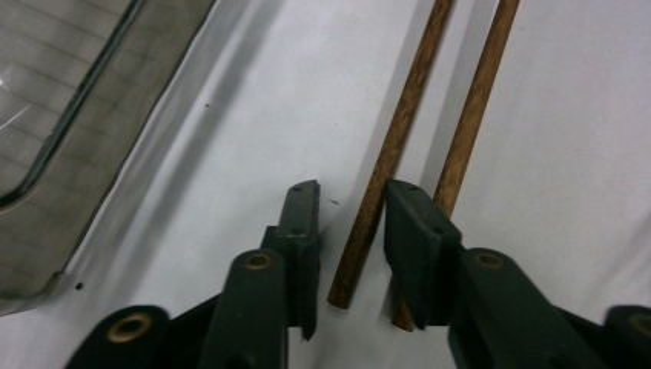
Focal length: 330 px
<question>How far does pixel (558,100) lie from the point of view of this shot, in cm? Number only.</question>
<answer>12.0</answer>
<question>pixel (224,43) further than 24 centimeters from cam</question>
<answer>No.</answer>
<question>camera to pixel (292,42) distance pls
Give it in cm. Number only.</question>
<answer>12.3</answer>
